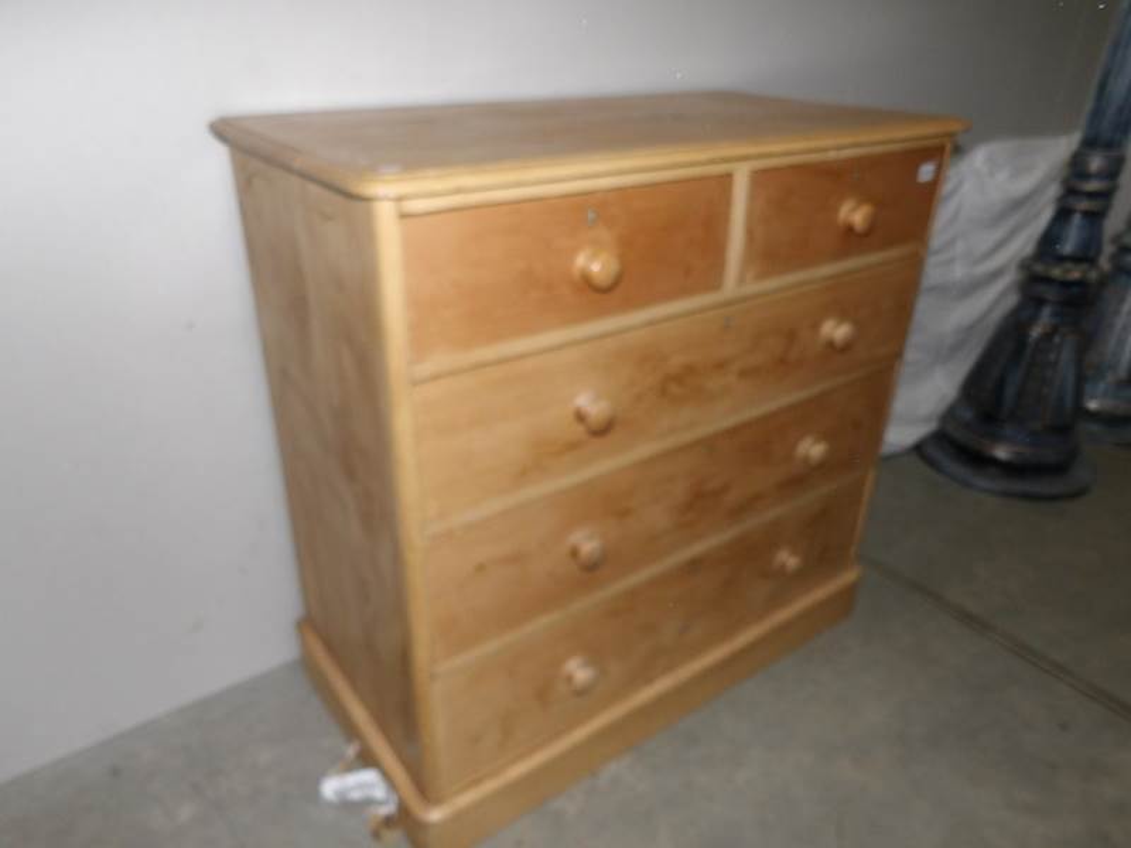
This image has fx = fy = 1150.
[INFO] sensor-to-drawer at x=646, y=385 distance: 5.8 feet
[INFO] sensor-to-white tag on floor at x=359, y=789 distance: 6.6 feet
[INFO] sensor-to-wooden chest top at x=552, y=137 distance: 5.5 feet
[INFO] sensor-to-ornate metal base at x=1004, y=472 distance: 9.8 feet
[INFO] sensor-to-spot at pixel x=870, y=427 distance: 7.3 feet
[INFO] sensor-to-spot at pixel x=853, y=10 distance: 8.4 feet
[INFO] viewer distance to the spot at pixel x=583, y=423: 5.6 feet
